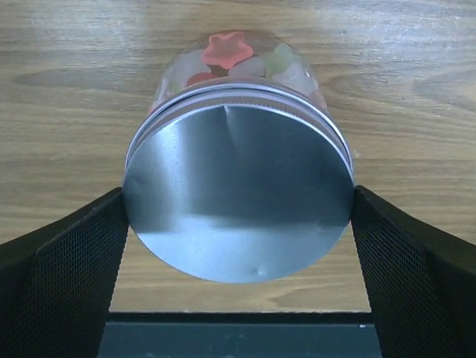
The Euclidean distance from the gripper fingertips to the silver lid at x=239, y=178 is 2 centimeters.
